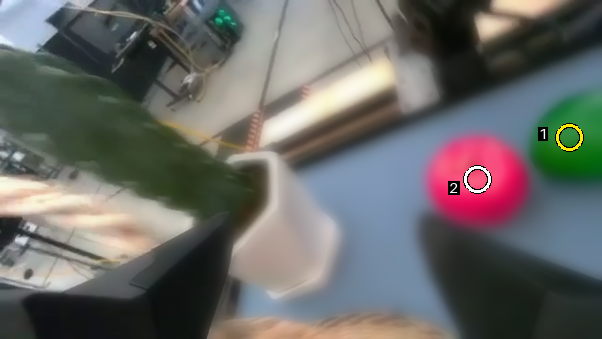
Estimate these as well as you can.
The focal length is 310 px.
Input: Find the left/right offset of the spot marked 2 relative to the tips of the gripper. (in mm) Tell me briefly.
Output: 131 mm to the right, more or less.
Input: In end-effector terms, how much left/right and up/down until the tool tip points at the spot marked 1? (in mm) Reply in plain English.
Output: 197 mm to the right and 1 mm up in the gripper frame.
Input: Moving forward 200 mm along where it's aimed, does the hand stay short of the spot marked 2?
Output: nope
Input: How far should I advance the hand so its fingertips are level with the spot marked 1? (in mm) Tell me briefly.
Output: Estimated 135 mm.
